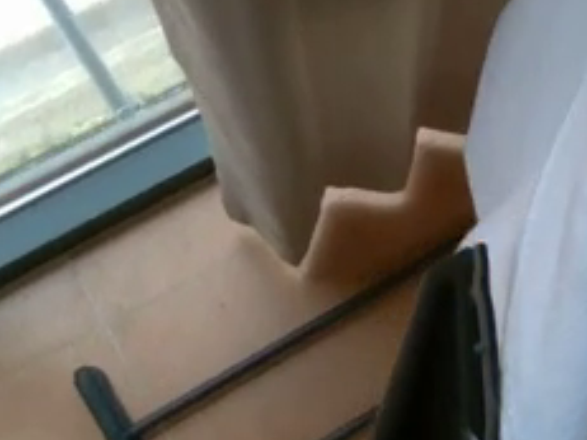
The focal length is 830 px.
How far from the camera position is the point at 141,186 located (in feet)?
4.383

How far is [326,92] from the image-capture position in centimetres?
98.3

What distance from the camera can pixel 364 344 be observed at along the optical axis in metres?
1.266

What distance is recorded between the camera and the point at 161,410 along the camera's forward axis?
4.092ft

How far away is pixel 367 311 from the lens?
128.4 centimetres

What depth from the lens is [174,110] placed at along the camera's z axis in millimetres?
1350

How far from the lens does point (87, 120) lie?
127.4cm

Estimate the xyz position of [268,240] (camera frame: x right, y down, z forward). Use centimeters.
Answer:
(-3.2, 3.3, 125.9)

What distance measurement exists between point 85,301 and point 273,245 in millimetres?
318

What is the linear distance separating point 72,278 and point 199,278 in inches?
7.67

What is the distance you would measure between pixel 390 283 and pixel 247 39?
2.058ft

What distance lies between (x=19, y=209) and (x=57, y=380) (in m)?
0.264

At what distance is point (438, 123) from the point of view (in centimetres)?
127.8

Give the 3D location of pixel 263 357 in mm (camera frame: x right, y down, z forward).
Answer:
(-42, 210, 1264)

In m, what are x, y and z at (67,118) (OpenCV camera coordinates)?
(-0.308, -0.138, 1.258)

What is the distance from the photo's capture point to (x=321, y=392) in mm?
1246
